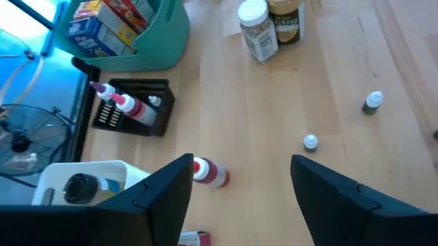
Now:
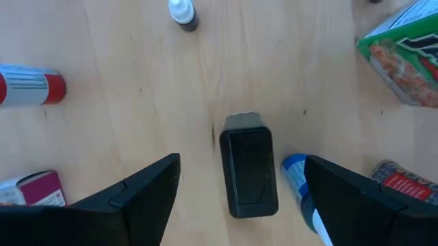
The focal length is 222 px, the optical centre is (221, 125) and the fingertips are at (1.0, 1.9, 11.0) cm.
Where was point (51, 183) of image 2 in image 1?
[208, 241]
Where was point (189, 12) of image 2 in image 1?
[315, 143]
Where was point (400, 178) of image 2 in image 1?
out of view
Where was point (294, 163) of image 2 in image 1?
out of view
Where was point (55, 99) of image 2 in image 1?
[224, 185]
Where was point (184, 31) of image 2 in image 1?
[306, 152]
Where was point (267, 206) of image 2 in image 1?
out of view
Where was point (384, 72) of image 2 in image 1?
out of view
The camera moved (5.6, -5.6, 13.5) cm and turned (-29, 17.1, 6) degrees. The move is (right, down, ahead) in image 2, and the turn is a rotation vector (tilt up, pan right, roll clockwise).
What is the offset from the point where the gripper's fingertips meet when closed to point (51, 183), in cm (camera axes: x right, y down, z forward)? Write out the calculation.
Match in image 1: (208, 241)
Lens distortion: small
Without the rotation = (208, 241) rotated by (29, -17.1, -6) degrees = (149, 126)
Disparity in x = 149 - 51 = 98 px
Pixels from centre = 149 - 221 = -72 px
Depth = (focal length * move right - pixels from centre * move ahead) / disparity = (222 * 5.6 - (-72) * 13.5) / 98 = (1243.2 - (-972)) / 98 = 2215.2 / 98 = 22.6 cm
Right of the camera ~ -17.5 cm
Down from the camera ~ 6.0 cm
From the fingertips = (right, down, depth) - fingertips = (-17.5, 6.0, 22.6) - (1.0, 1.9, 11.0) = (-18.5, 4.1, 11.6) cm
Between the fingers? no
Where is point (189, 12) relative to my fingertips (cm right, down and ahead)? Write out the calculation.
Match in image 1: (315, 143)
Lens distortion: small
Without the rotation = (315, 143) rotated by (29, -17.1, -6) degrees = (243, 20)
Disparity in x = 243 - 189 = 54 px
Pixels from centre = 243 - 221 = 22 px
Depth = (focal length * move right - pixels from centre * move ahead) / disparity = (222 * 5.6 - 22 * 13.5) / 54 = (1243.2 - 297) / 54 = 946.2 / 54 = 17.5 cm
Right of the camera = (x - centre x) * depth / focal length = (189 - 221) * 17.5 / 222 = -2.5 cm
Down from the camera = (y - centre y) * depth / focal length = (12 - 125) * 17.5 / 222 = -8.9 cm
From the fingertips = (right, down, depth) - fingertips = (-2.5, -8.9, 17.5) - (1.0, 1.9, 11.0) = (-3.5, -10.8, 6.5) cm
Between the fingers? no
